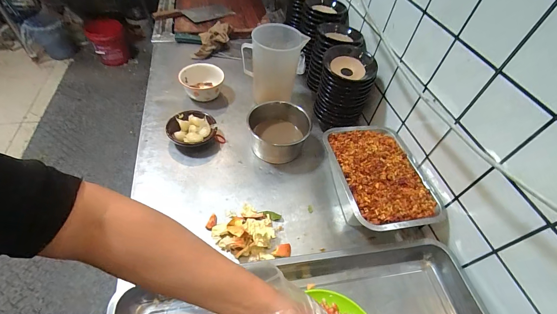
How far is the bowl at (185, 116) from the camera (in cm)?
67.2
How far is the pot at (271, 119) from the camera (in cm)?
67.7
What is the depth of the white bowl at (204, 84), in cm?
78.6
